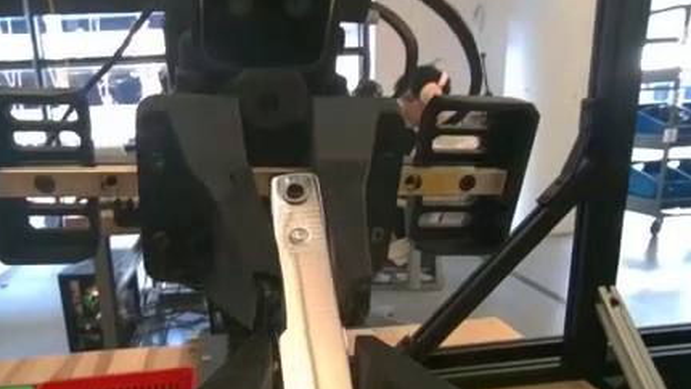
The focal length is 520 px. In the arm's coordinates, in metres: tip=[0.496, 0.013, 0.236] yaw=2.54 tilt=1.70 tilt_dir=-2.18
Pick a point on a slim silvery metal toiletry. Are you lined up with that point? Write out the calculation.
Slim silvery metal toiletry: at (312, 339)
Going straight down, the gripper lands at: (319, 354)
Gap right in the picture: about -0.002 m
Gap up in the picture: about -0.010 m, ignoring height (the point only appears above the landing spot because of the viewpoint)
Picture right, in the arm's axes = (cos(yaw), sin(yaw)) = (cos(2.54), sin(2.54)) = (-0.824, 0.566)
Picture up, in the arm's axes = (-sin(yaw), cos(yaw)) = (-0.566, -0.824)
Move = gap right * picture right + gap up * picture up = -0.002 * (-0.824, 0.566) + (-0.010) * (-0.566, -0.824) = (0.007, 0.007) m
New position = tip + move = (0.496, 0.013) + (0.007, 0.007) = (0.503, 0.020) m
Length of the move = sqrt(0.007^2 + 0.007^2) = 0.010 m
Lined up (within 0.02 m)? 0.010 < 0.02, so yes
